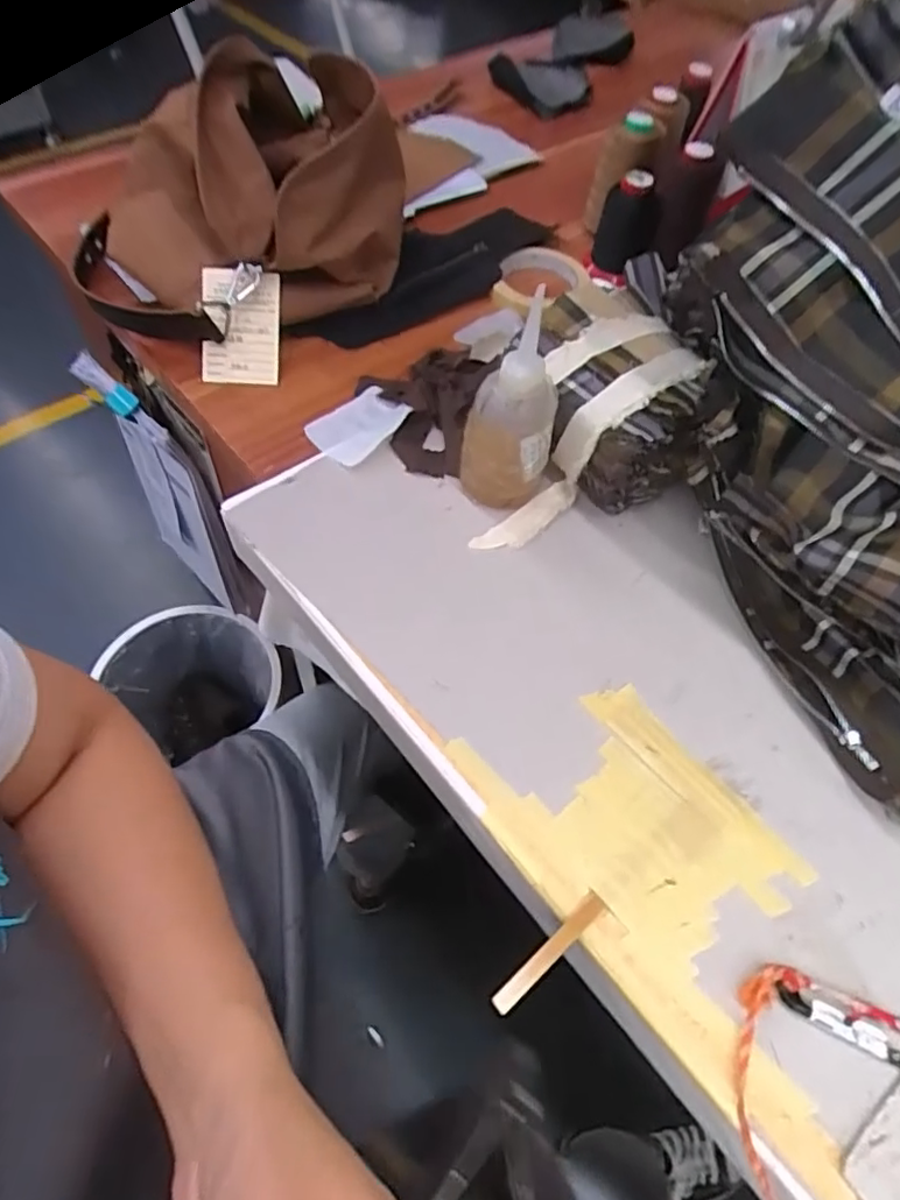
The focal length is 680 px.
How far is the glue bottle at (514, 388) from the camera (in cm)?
49.7
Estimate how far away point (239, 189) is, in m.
0.531
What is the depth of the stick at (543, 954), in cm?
36.5
